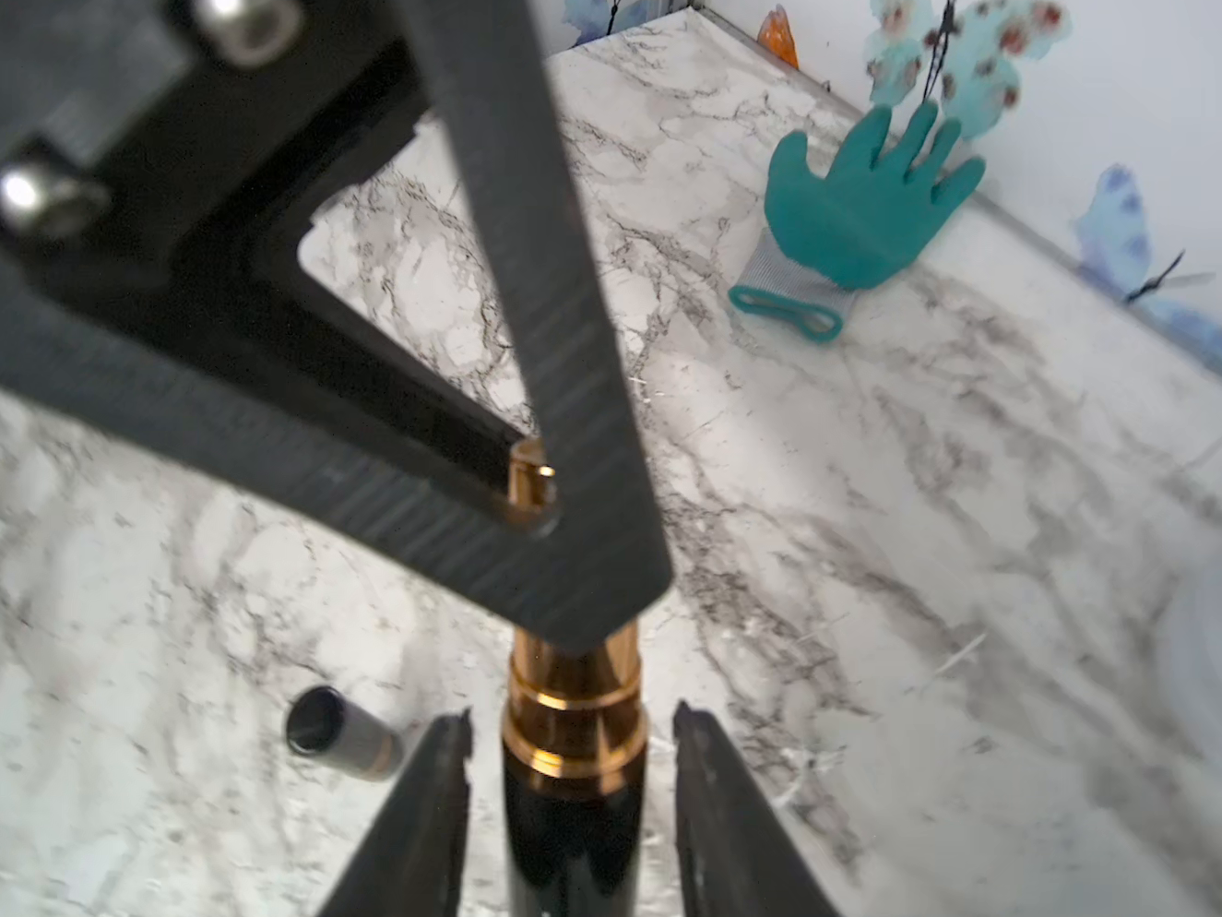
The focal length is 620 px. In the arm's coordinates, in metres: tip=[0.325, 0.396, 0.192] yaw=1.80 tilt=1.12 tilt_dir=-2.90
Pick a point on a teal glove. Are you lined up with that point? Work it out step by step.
Teal glove: pixel (856, 222)
Going straight down, the gripper lands at: (559, 754)
Offset right in the image ≈ 0.188 m
Offset up in the image ≈ 0.313 m
Image right, in the arm's axes = (cos(yaw), sin(yaw)) = (cos(1.80), sin(1.80)) = (-0.227, 0.974)
Image up, in the arm's axes = (-sin(yaw), cos(yaw)) = (-0.974, -0.227)
Move = offset right × image right + offset up × image up = 0.188 × (-0.227, 0.974) + 0.313 × (-0.974, -0.227) = (-0.348, 0.112) m
Target = tip + move = (0.325, 0.396) + (-0.348, 0.112) = (-0.023, 0.508) m
Distance to move = √((-0.348)² + 0.112²) = 0.366 m
Lined up (within 0.02 m)? 0.366 ≥ 0.02, so no
